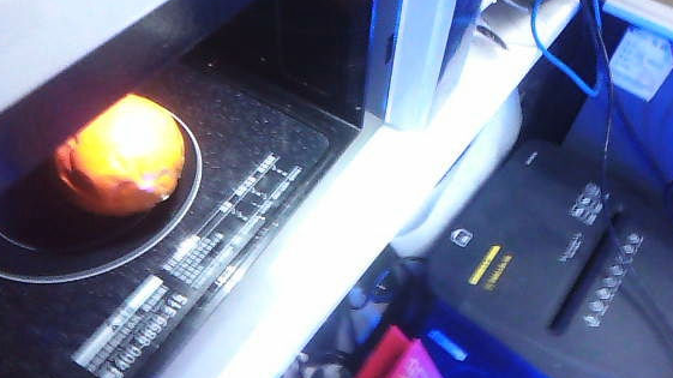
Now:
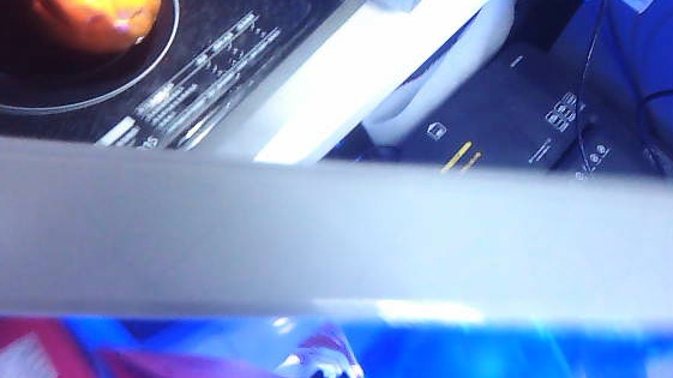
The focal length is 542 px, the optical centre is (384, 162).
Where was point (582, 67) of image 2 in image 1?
[600, 157]
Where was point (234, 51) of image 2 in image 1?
[257, 195]
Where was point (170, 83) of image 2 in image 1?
[196, 236]
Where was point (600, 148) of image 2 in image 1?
[633, 237]
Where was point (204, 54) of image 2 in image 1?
[228, 202]
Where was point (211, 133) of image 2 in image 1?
[242, 280]
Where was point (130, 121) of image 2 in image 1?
[156, 282]
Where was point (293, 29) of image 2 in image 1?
[313, 165]
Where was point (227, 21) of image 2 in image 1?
[248, 166]
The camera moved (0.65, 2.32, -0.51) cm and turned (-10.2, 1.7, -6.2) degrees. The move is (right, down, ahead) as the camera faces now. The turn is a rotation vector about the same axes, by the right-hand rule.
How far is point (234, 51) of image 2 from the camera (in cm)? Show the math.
Match in image 1: (257, 195)
Lens distortion: small
With the camera's turn undone = (257, 195) rotated by (10.2, -1.7, 6.2) degrees = (241, 83)
Shift in y = 83 - 51 = 32 px
Pixels from centre = 83 - 162 = -79 px
Depth = (focal length * move down - pixels from centre * move ahead) / shift = (542 * 2.32 - (-79) * (-0.51)) / 32 = (1257.44 - 40.29) / 32 = 1217.15 / 32 = 38.0 cm
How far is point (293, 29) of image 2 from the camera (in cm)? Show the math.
Match in image 1: (313, 165)
Lens distortion: small
With the camera's turn undone = (313, 165) rotated by (10.2, -1.7, 6.2) degrees = (301, 59)
Shift in y = 59 - 29 = 30 px
Pixels from centre = 59 - 162 = -103 px
Depth = (focal length * move down - pixels from centre * move ahead) / shift = (542 * 2.32 - (-103) * (-0.51)) / 30 = (1257.44 - 52.53) / 30 = 1204.91 / 30 = 40.2 cm
